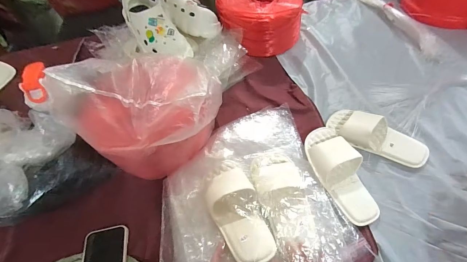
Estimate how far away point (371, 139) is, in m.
0.549
